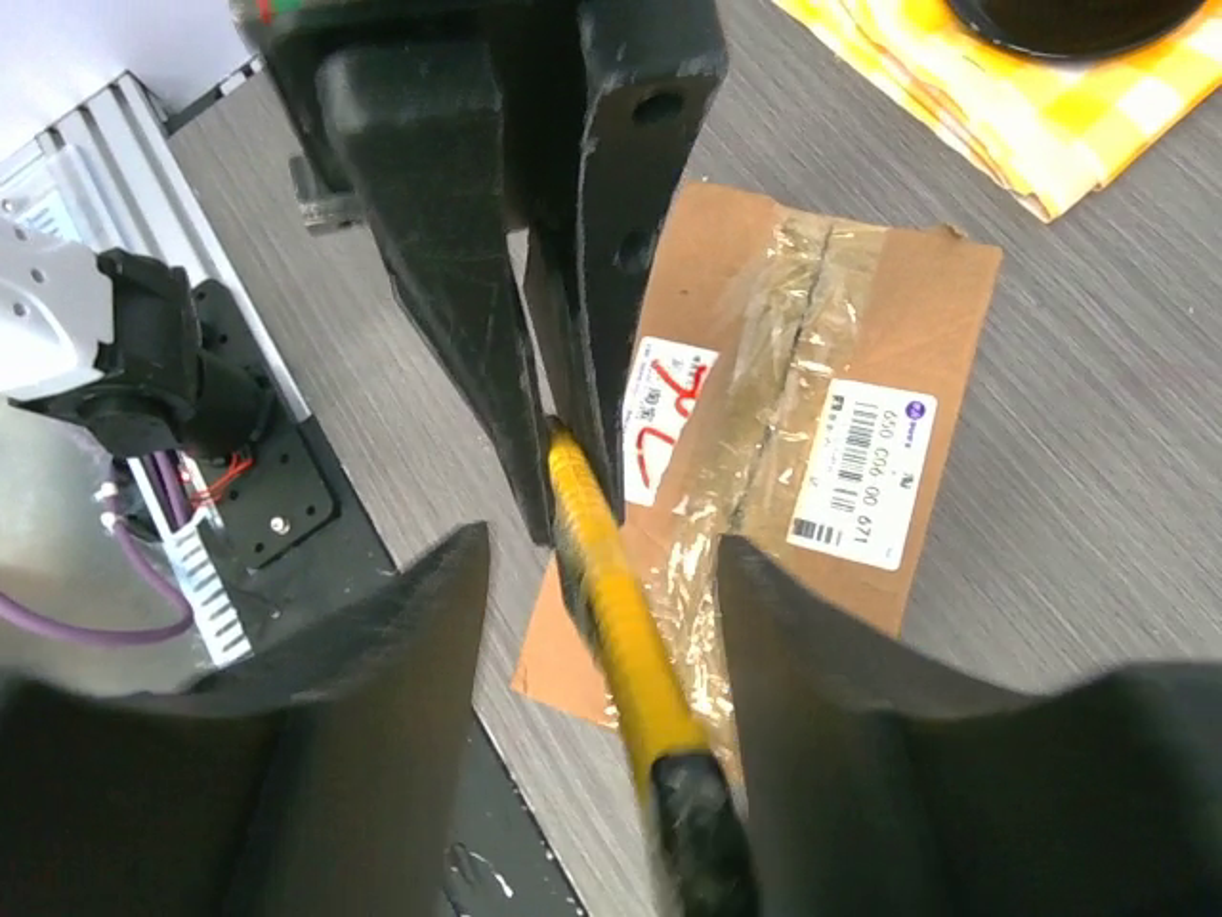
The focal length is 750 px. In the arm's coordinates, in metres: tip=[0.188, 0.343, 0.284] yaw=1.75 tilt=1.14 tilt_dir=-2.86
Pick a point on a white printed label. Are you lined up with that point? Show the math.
White printed label: at (669, 377)
Spot straight below the gripper: (599, 547)
Offset right in the image ≈ -0.007 m (as if seen from straight overhead; perspective puts the point's pixel right of the landing spot)
Offset up in the image ≈ 0.101 m
Image right, in the arm's axes = (cos(yaw), sin(yaw)) = (cos(1.75), sin(1.75)) = (-0.178, 0.984)
Image up, in the arm's axes = (-sin(yaw), cos(yaw)) = (-0.984, -0.178)
Move = offset right × image right + offset up × image up = -0.007 × (-0.178, 0.984) + 0.101 × (-0.984, -0.178) = (-0.098, -0.025) m
New position = tip + move = (0.188, 0.343) + (-0.098, -0.025) = (0.090, 0.318) m
Distance to move = √((-0.098)² + (-0.025)²) = 0.101 m
Lined up (within 0.02 m)? 0.101 ≥ 0.02, so no
